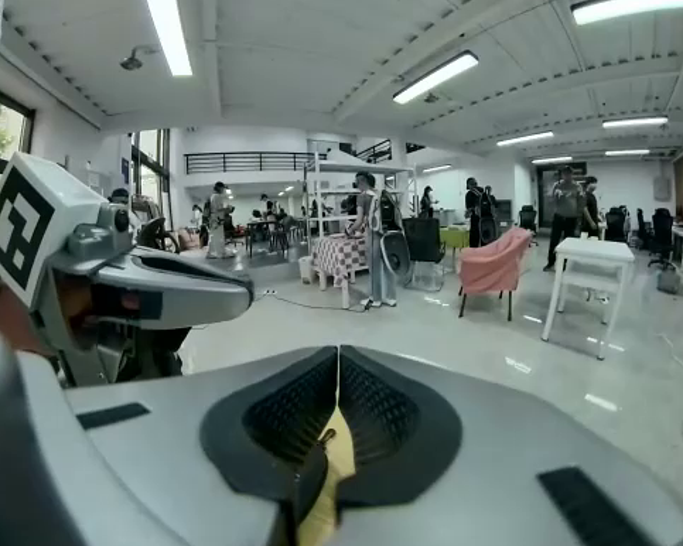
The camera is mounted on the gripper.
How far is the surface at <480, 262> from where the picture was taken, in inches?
About 70.7in from the camera.

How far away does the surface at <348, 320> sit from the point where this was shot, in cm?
Its depth is about 223.1cm.

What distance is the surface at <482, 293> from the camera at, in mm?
Around 2474mm.

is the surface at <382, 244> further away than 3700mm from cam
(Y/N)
N.

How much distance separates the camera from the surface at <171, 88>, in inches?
That's 64.6in.

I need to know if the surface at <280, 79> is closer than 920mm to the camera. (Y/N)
N.

